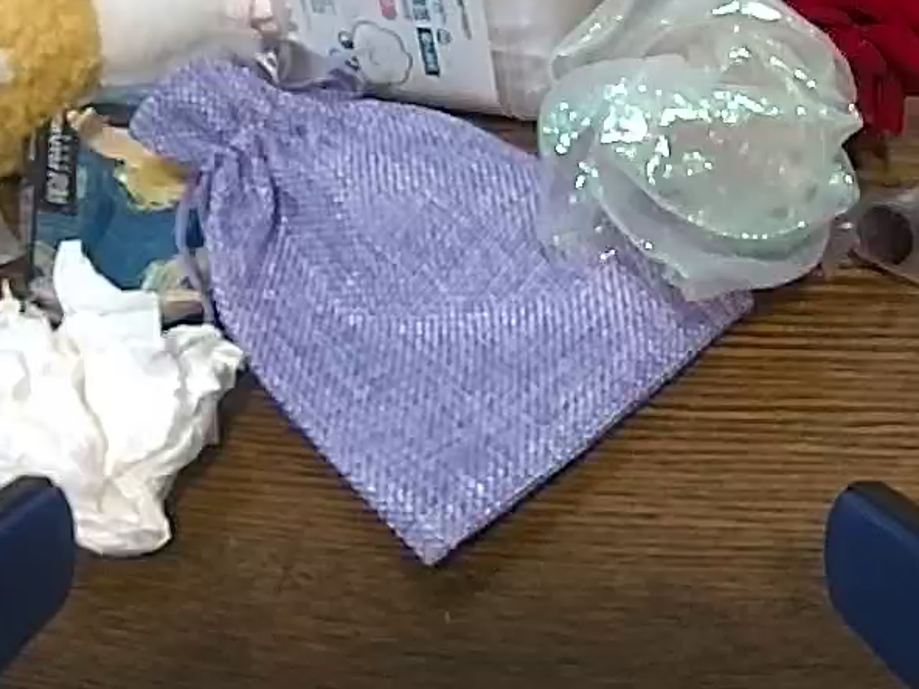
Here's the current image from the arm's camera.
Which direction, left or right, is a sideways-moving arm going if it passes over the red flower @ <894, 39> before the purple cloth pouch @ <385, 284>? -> left
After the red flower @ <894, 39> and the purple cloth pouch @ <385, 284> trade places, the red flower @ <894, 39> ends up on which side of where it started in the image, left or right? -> left
